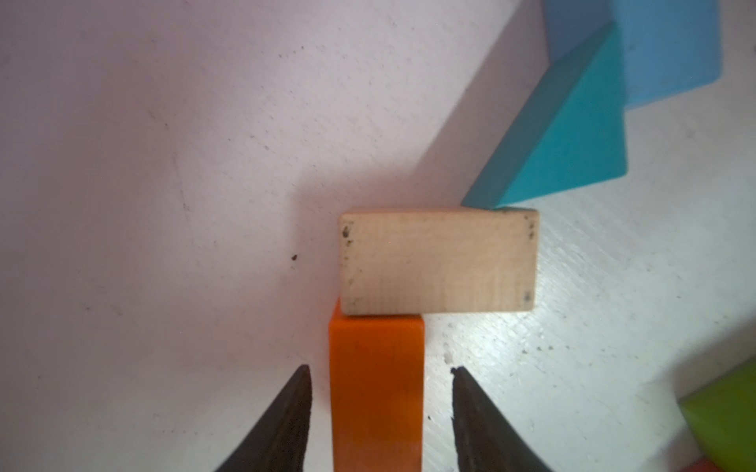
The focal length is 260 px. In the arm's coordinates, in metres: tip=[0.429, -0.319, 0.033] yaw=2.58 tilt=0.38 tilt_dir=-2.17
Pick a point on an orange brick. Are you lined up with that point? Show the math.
Orange brick: pixel (376, 408)
Spot straight below the gripper: (379, 380)
Offset right in the picture ≈ -0.002 m
Offset up in the picture ≈ -0.001 m
Picture right, in the arm's axes = (cos(yaw), sin(yaw)) = (cos(2.58), sin(2.58)) = (-0.846, 0.533)
Picture up, in the arm's axes = (-sin(yaw), cos(yaw)) = (-0.533, -0.846)
Move = offset right · picture right + offset up · picture up = -0.002 · (-0.846, 0.533) + (-0.001) · (-0.533, -0.846) = (0.002, 0.000) m
New position = tip + move = (0.429, -0.319) + (0.002, 0.000) = (0.431, -0.319) m
Length of the move = √(0.002² + 0.000²) = 0.002 m
Lined up (within 0.02 m)? 0.002 < 0.02, so yes
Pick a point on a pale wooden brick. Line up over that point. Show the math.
Pale wooden brick: pixel (438, 260)
Spot straight below the gripper: (379, 380)
Offset right in the picture ≈ 0.017 m
Offset up in the picture ≈ 0.044 m
Picture right, in the arm's axes = (cos(yaw), sin(yaw)) = (cos(2.58), sin(2.58)) = (-0.846, 0.533)
Picture up, in the arm's axes = (-sin(yaw), cos(yaw)) = (-0.533, -0.846)
Move = offset right · picture right + offset up · picture up = 0.017 · (-0.846, 0.533) + 0.044 · (-0.533, -0.846) = (-0.038, -0.028) m
New position = tip + move = (0.429, -0.319) + (-0.038, -0.028) = (0.391, -0.347) m
Length of the move = √((-0.038)² + (-0.028)²) = 0.047 m
Lined up to begin with (within 0.02 m)? 0.047 ≥ 0.02, so no
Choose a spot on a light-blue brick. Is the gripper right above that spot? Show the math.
Light-blue brick: pixel (671, 52)
Spot straight below the gripper: (379, 380)
Offset right in the picture ≈ 0.078 m
Offset up in the picture ≈ 0.096 m
Picture right, in the arm's axes = (cos(yaw), sin(yaw)) = (cos(2.58), sin(2.58)) = (-0.846, 0.533)
Picture up, in the arm's axes = (-sin(yaw), cos(yaw)) = (-0.533, -0.846)
Move = offset right · picture right + offset up · picture up = 0.078 · (-0.846, 0.533) + 0.096 · (-0.533, -0.846) = (-0.117, -0.040) m
New position = tip + move = (0.429, -0.319) + (-0.117, -0.040) = (0.312, -0.359) m
Length of the move = √((-0.117)² + (-0.040)²) = 0.124 m
Lined up (within 0.02 m)? 0.124 ≥ 0.02, so no
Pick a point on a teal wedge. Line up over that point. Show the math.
Teal wedge: pixel (572, 142)
Spot straight below the gripper: (379, 380)
Offset right in the picture ≈ 0.053 m
Offset up in the picture ≈ 0.075 m
Picture right, in the arm's axes = (cos(yaw), sin(yaw)) = (cos(2.58), sin(2.58)) = (-0.846, 0.533)
Picture up, in the arm's axes = (-sin(yaw), cos(yaw)) = (-0.533, -0.846)
Move = offset right · picture right + offset up · picture up = 0.053 · (-0.846, 0.533) + 0.075 · (-0.533, -0.846) = (-0.085, -0.035) m
New position = tip + move = (0.429, -0.319) + (-0.085, -0.035) = (0.344, -0.354) m
Length of the move = √((-0.085)² + (-0.035)²) = 0.092 m
Lined up to begin with (within 0.02 m)? 0.092 ≥ 0.02, so no
